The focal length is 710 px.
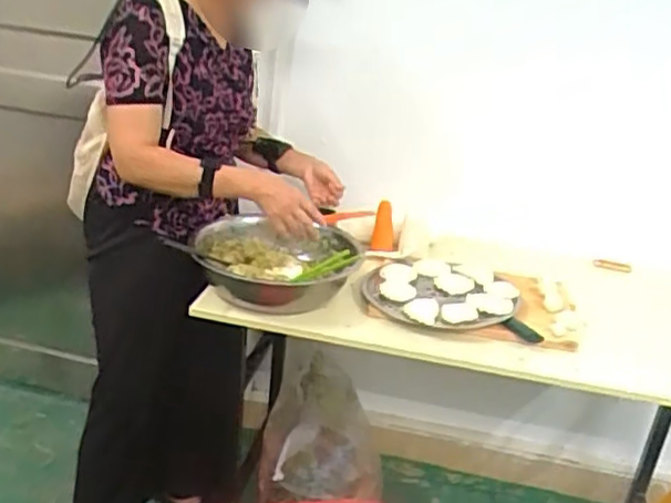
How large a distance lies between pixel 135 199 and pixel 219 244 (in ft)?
0.618

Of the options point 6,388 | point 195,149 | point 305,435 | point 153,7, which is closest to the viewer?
point 153,7

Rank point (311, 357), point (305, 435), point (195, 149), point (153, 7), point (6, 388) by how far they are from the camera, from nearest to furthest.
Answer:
point (153, 7) → point (195, 149) → point (305, 435) → point (311, 357) → point (6, 388)

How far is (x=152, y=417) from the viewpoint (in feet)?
4.965

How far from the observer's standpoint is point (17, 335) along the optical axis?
6.896 ft

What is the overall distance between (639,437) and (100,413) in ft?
4.189

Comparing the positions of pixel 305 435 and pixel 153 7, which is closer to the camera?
pixel 153 7

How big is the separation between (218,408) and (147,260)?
1.196 ft

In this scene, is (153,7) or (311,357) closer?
(153,7)

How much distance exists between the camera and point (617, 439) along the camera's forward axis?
1.781 metres

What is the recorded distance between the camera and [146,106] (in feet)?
3.708

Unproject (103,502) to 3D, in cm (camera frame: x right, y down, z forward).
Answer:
(-53.6, 57.9, 163.9)

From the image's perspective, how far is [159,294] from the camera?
128.0 centimetres

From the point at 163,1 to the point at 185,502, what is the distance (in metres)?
1.113

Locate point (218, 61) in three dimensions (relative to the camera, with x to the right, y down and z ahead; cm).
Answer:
(-21.0, -34.2, 128.0)

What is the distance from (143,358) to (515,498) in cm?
107.8

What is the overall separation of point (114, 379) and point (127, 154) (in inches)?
21.10

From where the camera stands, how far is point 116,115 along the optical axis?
3.779ft

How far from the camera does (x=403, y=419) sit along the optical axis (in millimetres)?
1946

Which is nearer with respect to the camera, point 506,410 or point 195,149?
point 195,149

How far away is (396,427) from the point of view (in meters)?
1.955

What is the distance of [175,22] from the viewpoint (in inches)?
46.07

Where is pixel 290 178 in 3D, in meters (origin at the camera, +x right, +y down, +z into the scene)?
(-0.097, -0.157, 1.533)
